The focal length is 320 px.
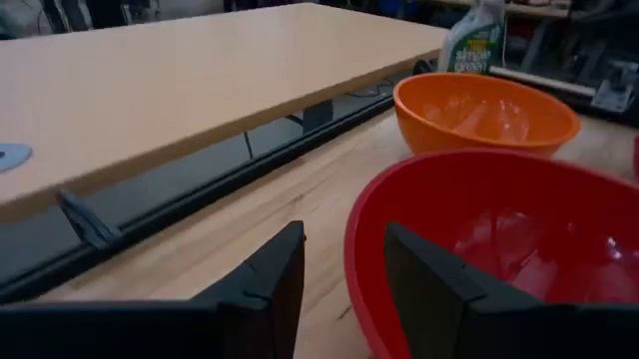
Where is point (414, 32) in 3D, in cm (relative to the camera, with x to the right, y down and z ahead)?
(28.0, -45.4, 96.9)

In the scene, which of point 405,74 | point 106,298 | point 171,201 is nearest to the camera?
point 106,298

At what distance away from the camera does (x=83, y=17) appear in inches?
101.09

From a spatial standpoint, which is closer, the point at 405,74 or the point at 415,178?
the point at 415,178

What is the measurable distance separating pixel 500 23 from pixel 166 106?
0.604 metres

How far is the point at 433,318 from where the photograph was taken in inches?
2.88

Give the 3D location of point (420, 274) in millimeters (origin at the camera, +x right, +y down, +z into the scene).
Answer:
(24, 22, 79)

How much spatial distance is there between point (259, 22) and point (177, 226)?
0.860 m

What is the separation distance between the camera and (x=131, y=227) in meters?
0.322

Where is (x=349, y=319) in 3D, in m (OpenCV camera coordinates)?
(0.024, 0.116, 0.273)

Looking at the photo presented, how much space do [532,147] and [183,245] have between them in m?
0.365

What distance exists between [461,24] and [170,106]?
0.535 m

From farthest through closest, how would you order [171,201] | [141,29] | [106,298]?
[141,29] → [171,201] → [106,298]

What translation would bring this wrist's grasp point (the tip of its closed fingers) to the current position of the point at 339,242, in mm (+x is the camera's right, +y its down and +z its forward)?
(9, 44, 233)

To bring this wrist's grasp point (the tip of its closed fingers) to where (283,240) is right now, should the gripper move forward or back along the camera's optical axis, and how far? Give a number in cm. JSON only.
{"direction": "back", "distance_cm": 2.3}

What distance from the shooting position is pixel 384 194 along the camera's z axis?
0.243 m

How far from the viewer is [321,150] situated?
489 mm

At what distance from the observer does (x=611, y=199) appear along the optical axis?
0.253 meters

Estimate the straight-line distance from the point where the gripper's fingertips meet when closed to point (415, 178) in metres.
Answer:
0.170

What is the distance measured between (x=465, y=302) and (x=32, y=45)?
1.033 m

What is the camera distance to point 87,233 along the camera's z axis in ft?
1.006

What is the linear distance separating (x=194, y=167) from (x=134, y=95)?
21.8cm

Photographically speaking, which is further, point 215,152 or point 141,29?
point 141,29

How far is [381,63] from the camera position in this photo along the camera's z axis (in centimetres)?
71.7

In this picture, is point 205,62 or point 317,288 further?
point 205,62

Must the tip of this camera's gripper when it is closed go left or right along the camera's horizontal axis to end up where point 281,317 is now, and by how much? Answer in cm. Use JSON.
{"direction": "left", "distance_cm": 1.8}

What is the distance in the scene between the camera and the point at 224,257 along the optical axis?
0.322 m
